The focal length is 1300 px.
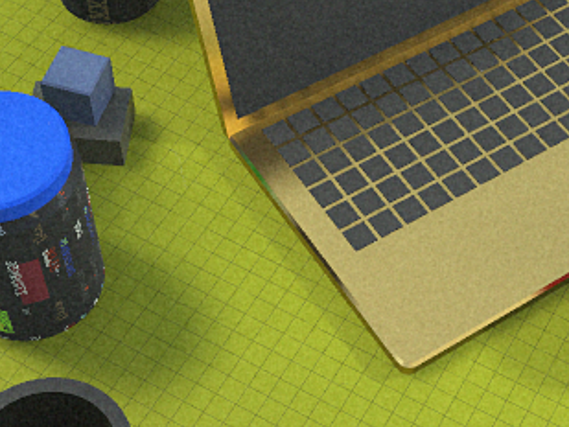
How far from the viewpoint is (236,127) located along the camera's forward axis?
0.843m

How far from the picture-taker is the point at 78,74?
2.660ft

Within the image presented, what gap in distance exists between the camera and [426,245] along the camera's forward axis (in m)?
0.793

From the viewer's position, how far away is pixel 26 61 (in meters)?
0.895

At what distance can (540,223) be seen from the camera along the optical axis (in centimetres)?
80.2

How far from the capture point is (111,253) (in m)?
0.806

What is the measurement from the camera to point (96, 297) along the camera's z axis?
0.777 metres
